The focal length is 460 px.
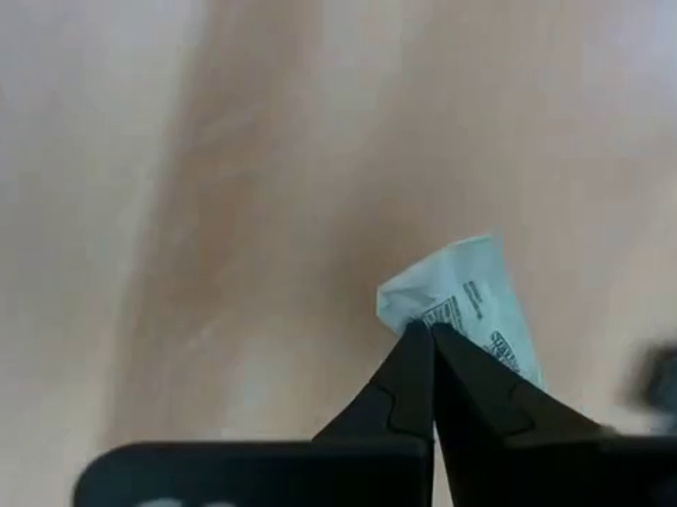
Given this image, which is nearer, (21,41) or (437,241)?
(21,41)

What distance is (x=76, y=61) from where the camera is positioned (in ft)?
0.303

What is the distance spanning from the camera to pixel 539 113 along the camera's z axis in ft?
0.379

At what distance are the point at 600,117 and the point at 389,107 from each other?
6.2 centimetres

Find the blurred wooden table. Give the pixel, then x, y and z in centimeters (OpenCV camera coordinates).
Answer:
[140, 211], at (-4.2, -0.9, 10.1)

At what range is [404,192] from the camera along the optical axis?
112 millimetres

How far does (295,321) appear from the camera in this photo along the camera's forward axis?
11.4 cm

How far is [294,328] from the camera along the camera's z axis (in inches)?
4.50

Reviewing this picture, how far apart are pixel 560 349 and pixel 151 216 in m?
0.120

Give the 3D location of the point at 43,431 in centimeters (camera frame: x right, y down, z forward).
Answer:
(-6.5, 4.0, 10.7)

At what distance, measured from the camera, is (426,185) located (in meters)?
0.113

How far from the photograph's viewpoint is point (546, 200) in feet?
0.400

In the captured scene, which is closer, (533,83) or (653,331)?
(533,83)

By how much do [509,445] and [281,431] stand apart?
0.078 meters

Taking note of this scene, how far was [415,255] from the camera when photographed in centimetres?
11.7

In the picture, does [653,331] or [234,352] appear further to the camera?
[653,331]

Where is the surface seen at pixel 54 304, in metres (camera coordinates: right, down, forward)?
(-0.059, 0.011, 0.101)

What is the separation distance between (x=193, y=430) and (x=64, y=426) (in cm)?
2.7
